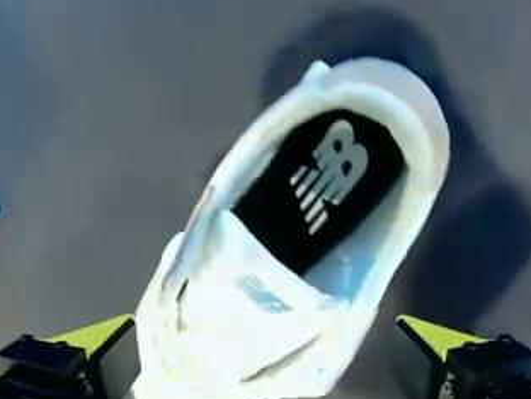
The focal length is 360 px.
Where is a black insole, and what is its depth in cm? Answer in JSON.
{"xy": [341, 161], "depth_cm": 18.4}
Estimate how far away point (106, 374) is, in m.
0.075
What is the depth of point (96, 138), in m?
0.257
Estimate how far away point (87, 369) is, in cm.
6.7
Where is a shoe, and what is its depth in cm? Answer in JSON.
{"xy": [257, 309], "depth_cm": 13.9}
